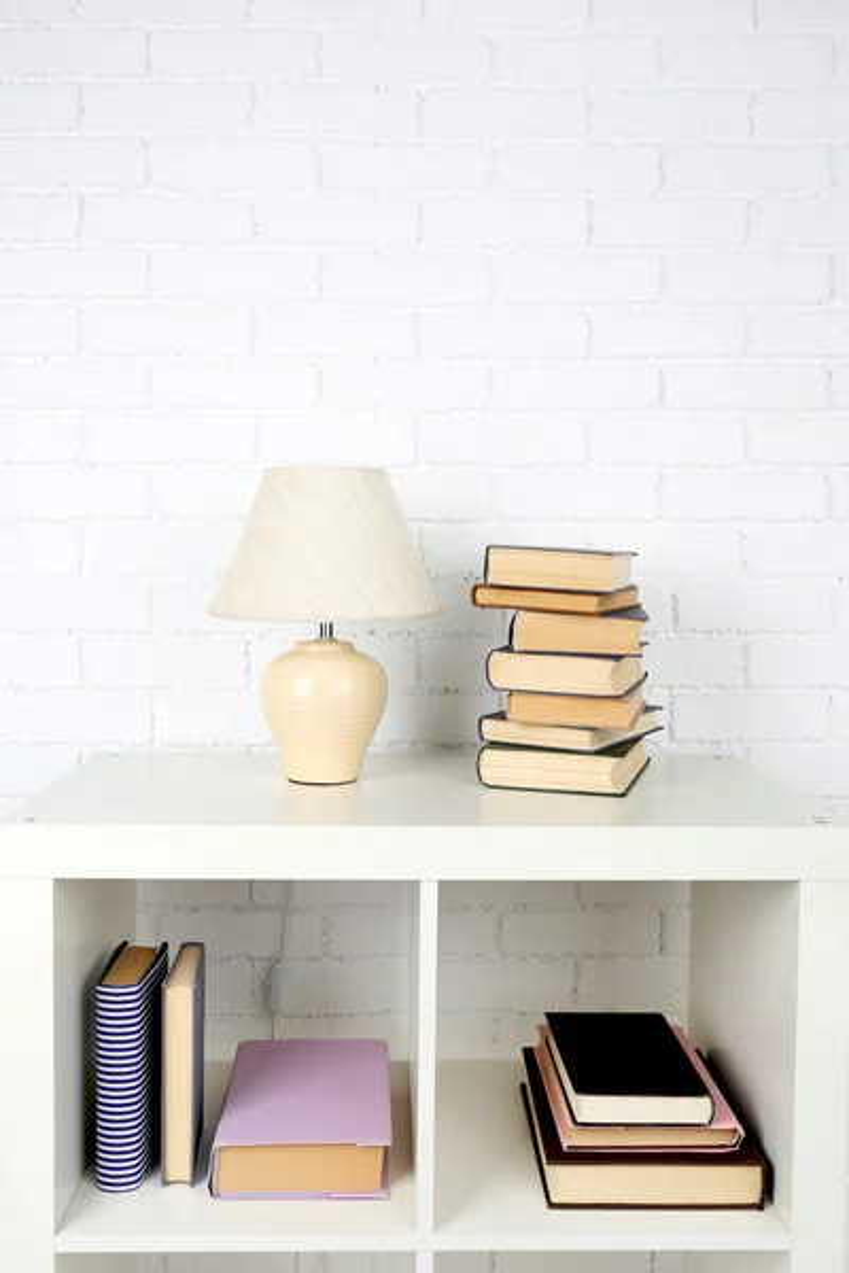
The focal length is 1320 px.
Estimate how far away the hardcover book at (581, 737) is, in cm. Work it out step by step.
Endpoints: (478, 735), (662, 729)
Physical size: about 22.1 cm
Size in the image = sqrt((662 - 478)^2 + (735 - 729)^2) = 184 px
Distance = focal length * physical size / size in the image = 1320 * 22.1 / 184 = 158.5 cm
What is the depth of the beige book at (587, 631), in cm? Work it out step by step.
Endpoints: (510, 631), (643, 631)
Physical size: about 15.9 cm
Size in the image = 643 - 510 = 133 px
Distance = focal length * physical size / size in the image = 1320 * 15.9 / 133 = 157.8 cm
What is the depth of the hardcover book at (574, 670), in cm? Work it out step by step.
Endpoints: (485, 667), (643, 676)
Physical size: about 18.9 cm
Size in the image = sqrt((643 - 485)^2 + (676 - 667)^2) = 158 px
Distance = focal length * physical size / size in the image = 1320 * 18.9 / 158 = 157.9 cm
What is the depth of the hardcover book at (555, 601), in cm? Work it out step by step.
Endpoints: (470, 598), (638, 601)
Physical size: about 19.9 cm
Size in the image = sqrt((638 - 470)^2 + (601 - 598)^2) = 168 px
Distance = focal length * physical size / size in the image = 1320 * 19.9 / 168 = 156.4 cm
